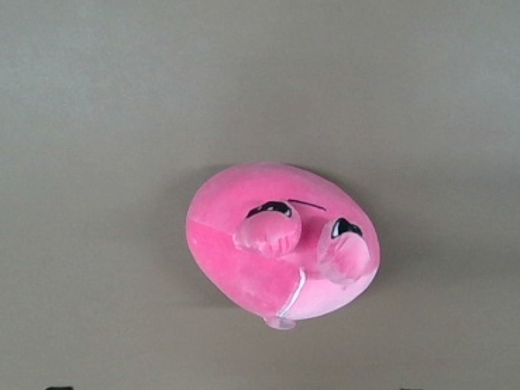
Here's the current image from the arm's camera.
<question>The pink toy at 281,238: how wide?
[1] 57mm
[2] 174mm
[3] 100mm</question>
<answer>2</answer>
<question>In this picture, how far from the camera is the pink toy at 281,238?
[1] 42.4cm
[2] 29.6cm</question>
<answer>1</answer>
